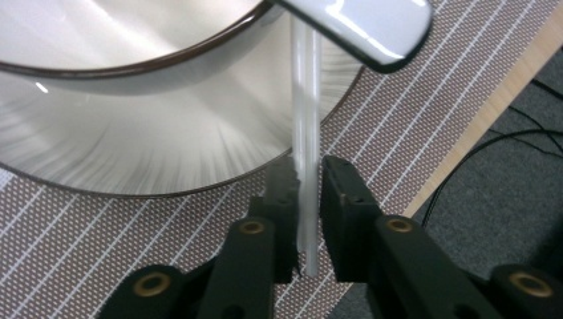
Between the surface at (561, 186) and the surface at (112, 158), the one more in the foreground is the surface at (112, 158).
The estimated depth of the surface at (238, 85) from the camera is 12.7 cm.
The distance separating the surface at (561, 186) and the surface at (230, 188) is roughly 119.9 cm.
